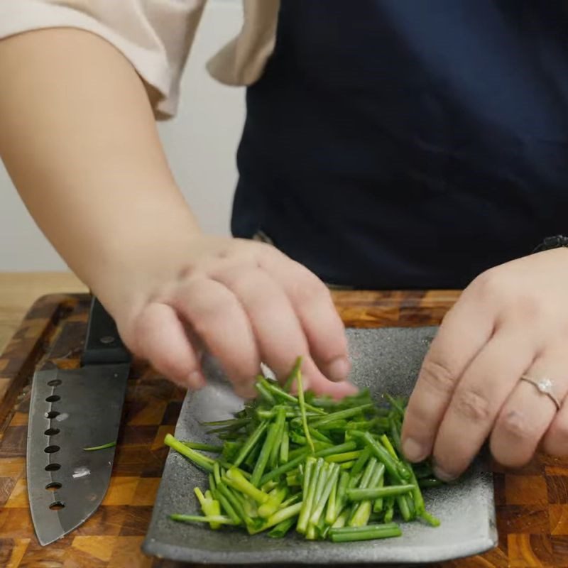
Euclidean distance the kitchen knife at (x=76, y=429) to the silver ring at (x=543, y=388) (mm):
241
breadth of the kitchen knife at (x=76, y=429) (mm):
45
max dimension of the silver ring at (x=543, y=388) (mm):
20
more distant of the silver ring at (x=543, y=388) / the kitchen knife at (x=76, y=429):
kitchen knife
